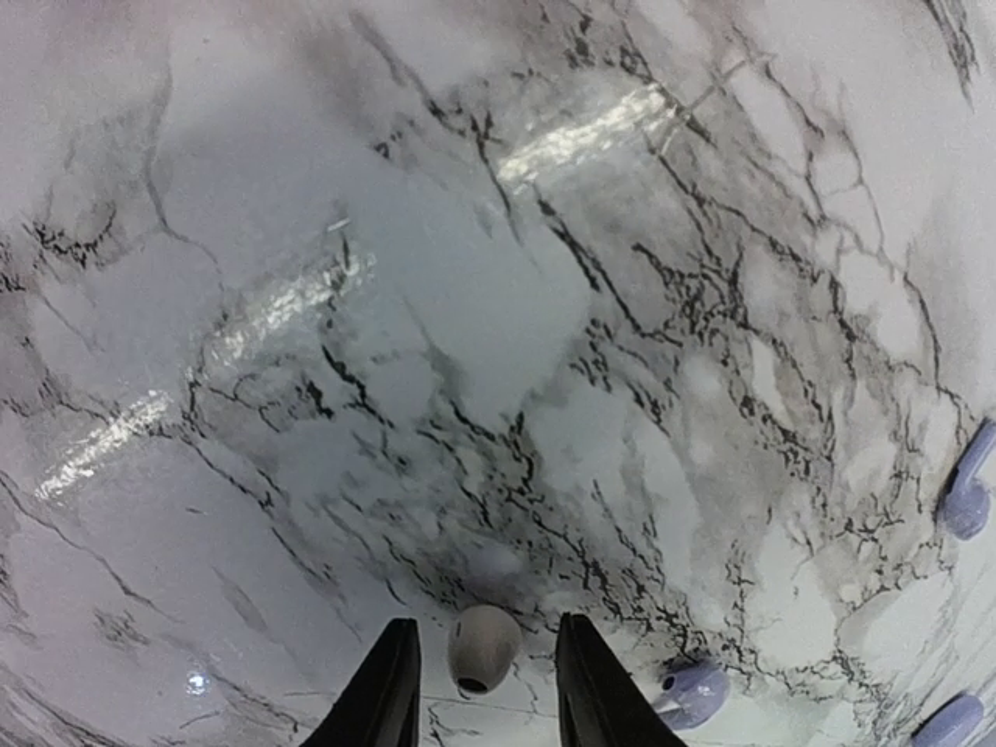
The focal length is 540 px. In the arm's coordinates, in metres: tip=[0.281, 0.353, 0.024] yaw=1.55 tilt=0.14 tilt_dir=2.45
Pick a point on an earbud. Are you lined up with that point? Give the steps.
Earbud: pixel (486, 637)
Where the gripper would land: (490, 642)
Gap right in the picture ≈ -0.001 m
Gap up in the picture ≈ -0.001 m
Picture right, in the arm's axes = (cos(yaw), sin(yaw)) = (cos(1.55), sin(1.55)) = (0.021, 1.000)
Picture up, in the arm's axes = (-sin(yaw), cos(yaw)) = (-1.000, 0.021)
Move = gap right * picture right + gap up * picture up = -0.001 * (0.021, 1.000) + (-0.001) * (-1.000, 0.021) = (0.001, -0.001) m
Target = tip + move = (0.281, 0.353) + (0.001, -0.001) = (0.282, 0.352) m
Distance to move = sqrt(0.001^2 + (-0.001)^2) = 0.001 m
Lined up (within 0.02 m)? 0.001 < 0.02, so yes
